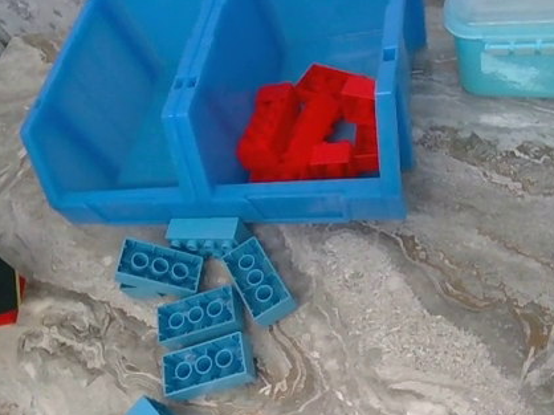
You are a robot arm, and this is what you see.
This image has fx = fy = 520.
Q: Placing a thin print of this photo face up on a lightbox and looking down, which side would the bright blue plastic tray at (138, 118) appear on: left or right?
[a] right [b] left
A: b
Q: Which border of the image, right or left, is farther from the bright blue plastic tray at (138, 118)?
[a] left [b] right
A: b
